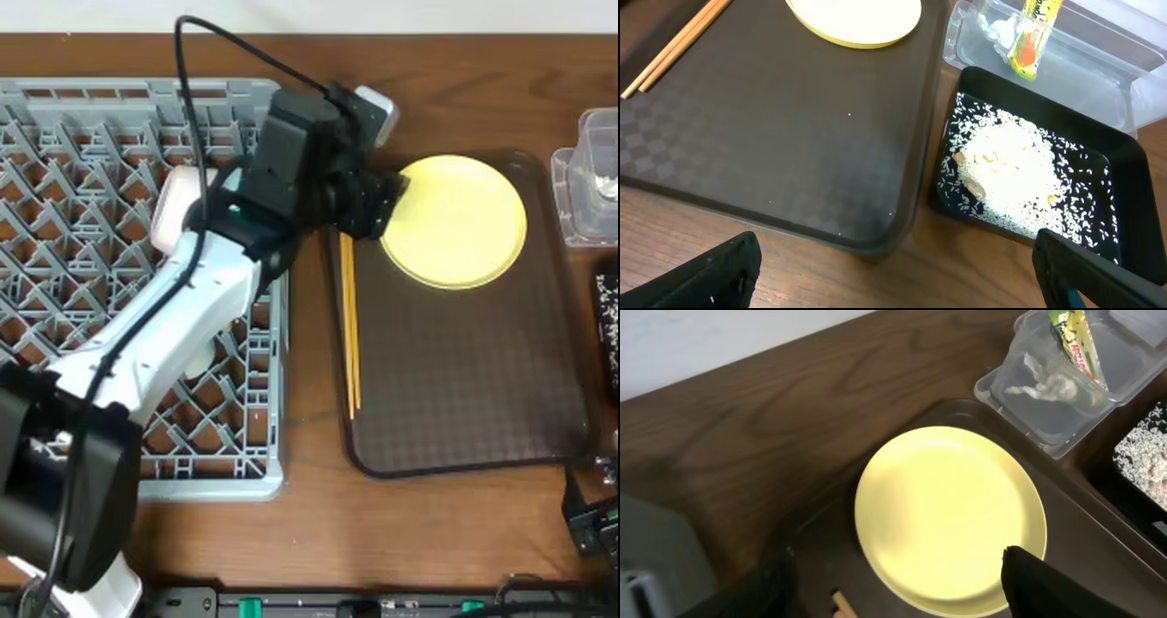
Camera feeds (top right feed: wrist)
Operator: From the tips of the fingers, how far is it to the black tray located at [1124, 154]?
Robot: roughly 415 mm
